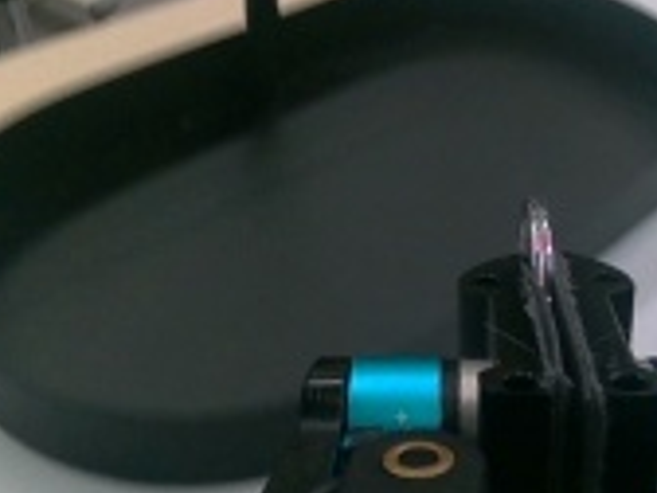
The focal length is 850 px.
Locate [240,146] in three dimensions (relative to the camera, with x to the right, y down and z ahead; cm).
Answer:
(-3.1, -3.6, 32.7)

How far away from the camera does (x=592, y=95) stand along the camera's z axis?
1.192 feet

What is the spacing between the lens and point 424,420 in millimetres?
86

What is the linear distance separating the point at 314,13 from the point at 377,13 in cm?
3.7

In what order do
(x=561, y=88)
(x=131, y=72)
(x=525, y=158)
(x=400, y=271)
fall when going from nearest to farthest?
1. (x=400, y=271)
2. (x=131, y=72)
3. (x=525, y=158)
4. (x=561, y=88)

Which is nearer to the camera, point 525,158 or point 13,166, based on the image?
point 13,166

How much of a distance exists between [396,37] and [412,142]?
74 mm

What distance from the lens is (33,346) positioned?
0.825ft

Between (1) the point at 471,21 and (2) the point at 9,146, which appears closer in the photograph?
(2) the point at 9,146

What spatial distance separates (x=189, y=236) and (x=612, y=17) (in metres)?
0.21

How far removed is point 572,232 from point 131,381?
135 millimetres

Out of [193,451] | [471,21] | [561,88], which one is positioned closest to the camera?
[193,451]

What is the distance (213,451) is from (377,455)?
5.39 inches

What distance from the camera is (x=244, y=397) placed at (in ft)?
0.78

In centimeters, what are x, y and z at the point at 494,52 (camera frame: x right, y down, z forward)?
(7.7, -8.8, 39.0)

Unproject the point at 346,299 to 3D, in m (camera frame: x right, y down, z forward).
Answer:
(0.006, 0.017, 0.266)

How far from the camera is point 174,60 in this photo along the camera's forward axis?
31.3 centimetres

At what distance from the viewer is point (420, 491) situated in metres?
0.07

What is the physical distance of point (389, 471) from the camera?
7.2cm

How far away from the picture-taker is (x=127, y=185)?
12.07 inches

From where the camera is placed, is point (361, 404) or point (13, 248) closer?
point (361, 404)

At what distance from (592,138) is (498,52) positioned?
73 mm

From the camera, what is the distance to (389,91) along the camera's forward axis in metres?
0.36
